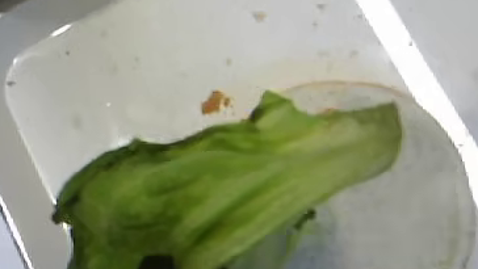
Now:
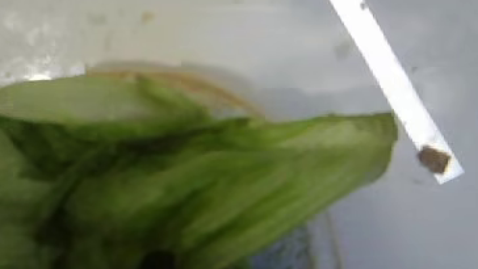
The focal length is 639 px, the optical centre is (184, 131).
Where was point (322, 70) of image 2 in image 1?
[464, 89]
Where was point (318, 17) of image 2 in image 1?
[463, 58]
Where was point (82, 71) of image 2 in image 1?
[311, 83]
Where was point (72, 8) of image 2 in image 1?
[309, 46]
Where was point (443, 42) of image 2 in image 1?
out of view
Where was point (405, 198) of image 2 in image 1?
out of view
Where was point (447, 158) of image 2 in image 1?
out of view
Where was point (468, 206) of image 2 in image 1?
out of view
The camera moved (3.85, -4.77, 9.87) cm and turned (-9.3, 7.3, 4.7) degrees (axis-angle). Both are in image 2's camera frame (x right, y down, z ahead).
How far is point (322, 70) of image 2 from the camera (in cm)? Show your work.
In image 1: (464, 89)
Lens distortion: small
Without the rotation = (464, 89) rotated by (9.3, -7.3, -4.7) degrees = (369, -32)
Disparity in y = -32 - 70 = -102 px
Pixels from centre = -32 - 131 = -163 px
Depth = (focal length * move down - pixels from centre * move ahead) / disparity = (639 * (-4.77) - (-163) * 9.87) / (-102) = (-3048.03 - (-1608.81)) / (-102) = -1439.22 / (-102) = 14.1 cm
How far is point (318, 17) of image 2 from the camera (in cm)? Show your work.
In image 1: (463, 58)
Lens distortion: small
Without the rotation = (463, 58) rotated by (9.3, -7.3, -4.7) degrees = (367, -64)
Disparity in y = -64 - 17 = -81 px
Pixels from centre = -64 - 131 = -195 px
Depth = (focal length * move down - pixels from centre * move ahead) / disparity = (639 * (-4.77) - (-195) * 9.87) / (-81) = (-3048.03 - (-1924.65)) / (-81) = -1123.38 / (-81) = 13.9 cm
